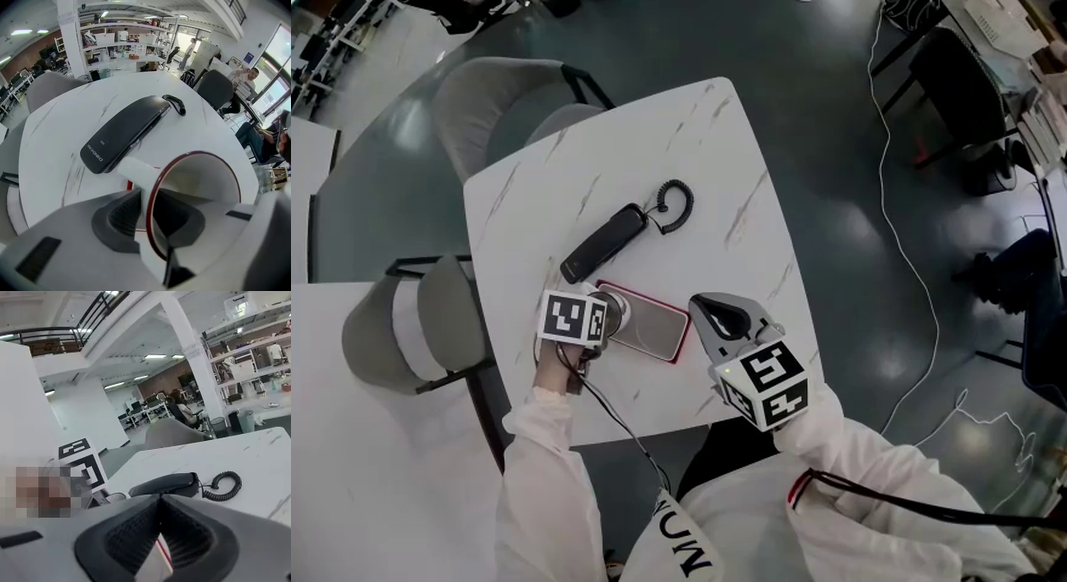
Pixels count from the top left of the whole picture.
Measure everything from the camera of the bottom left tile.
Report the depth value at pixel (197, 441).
89.7 cm

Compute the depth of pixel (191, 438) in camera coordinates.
93.7 cm

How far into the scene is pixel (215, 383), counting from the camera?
183.1 cm

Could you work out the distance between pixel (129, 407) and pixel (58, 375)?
306.3 cm

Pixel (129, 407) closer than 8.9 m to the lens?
yes

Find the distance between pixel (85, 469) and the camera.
19.2 cm

